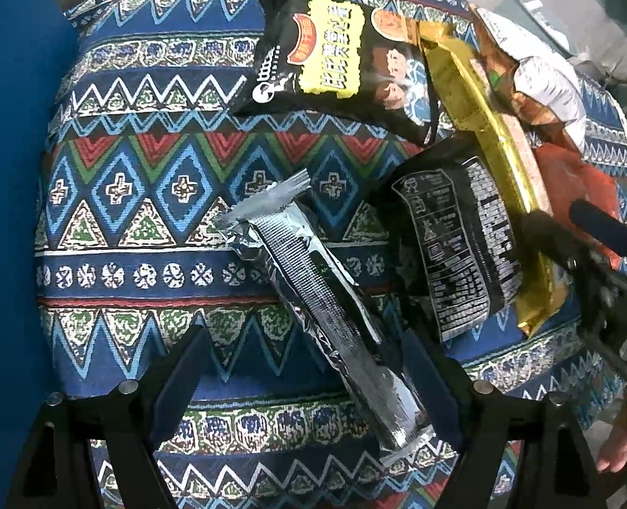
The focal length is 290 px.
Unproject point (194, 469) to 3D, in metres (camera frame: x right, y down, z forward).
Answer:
(-0.060, 0.110, 0.106)

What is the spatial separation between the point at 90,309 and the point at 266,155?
114mm

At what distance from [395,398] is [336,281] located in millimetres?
58

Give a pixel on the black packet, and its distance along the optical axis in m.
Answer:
(456, 243), 0.121 m

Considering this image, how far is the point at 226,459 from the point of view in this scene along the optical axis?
0.112m

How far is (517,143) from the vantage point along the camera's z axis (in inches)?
5.03

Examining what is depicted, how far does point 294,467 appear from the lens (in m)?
0.117

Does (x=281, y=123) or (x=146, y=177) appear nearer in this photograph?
(x=146, y=177)

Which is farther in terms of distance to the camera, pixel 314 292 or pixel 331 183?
pixel 331 183

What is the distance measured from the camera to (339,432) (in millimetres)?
126

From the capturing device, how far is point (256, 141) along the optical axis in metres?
0.132

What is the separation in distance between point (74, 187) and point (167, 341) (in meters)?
0.088

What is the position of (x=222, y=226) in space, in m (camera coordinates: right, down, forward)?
(-0.040, -0.013, 0.123)

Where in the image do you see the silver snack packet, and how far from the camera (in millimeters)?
(320,304), 114 millimeters

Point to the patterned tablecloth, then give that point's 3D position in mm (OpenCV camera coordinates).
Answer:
[129, 196], at (-85, -27, 111)

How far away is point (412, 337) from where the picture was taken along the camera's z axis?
0.103m

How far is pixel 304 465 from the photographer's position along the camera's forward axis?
118mm

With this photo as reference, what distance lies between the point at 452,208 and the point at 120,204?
0.155 meters

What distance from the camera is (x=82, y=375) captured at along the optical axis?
0.314 feet
